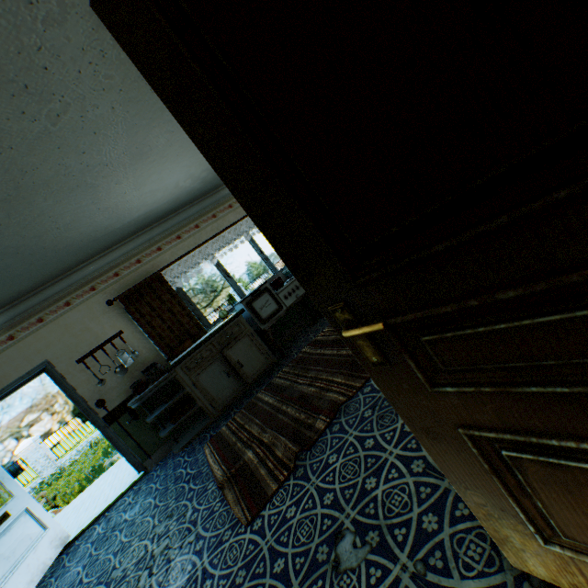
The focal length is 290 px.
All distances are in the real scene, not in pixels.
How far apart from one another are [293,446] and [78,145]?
3155 millimetres

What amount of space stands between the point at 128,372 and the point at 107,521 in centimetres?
197

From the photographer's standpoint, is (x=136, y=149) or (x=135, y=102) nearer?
(x=135, y=102)

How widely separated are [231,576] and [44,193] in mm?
3452

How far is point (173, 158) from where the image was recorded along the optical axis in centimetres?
369

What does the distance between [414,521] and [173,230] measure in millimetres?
5328

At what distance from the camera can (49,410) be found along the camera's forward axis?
55.1m

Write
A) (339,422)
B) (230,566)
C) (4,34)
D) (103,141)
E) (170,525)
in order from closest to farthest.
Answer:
(4,34) < (230,566) < (339,422) < (103,141) < (170,525)

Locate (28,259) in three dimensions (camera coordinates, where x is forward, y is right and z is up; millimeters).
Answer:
(3508, -3173, 411)

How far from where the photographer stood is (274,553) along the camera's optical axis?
1794mm

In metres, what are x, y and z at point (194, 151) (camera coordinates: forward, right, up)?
(3.88, -1.31, 1.88)

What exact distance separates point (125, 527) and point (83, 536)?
133 cm

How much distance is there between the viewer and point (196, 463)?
12.2 feet

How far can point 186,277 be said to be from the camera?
7150 centimetres

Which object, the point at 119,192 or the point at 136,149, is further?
the point at 119,192

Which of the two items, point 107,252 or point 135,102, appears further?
point 107,252

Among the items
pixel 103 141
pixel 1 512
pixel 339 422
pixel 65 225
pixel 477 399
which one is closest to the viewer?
pixel 477 399

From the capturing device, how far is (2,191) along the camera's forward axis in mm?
2408

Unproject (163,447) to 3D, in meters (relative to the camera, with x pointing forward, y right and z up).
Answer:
(4.75, -2.11, -2.48)

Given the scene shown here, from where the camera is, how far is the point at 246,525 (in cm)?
213

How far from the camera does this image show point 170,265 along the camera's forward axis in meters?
5.16

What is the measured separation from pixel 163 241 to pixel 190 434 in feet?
10.7

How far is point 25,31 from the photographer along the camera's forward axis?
160cm
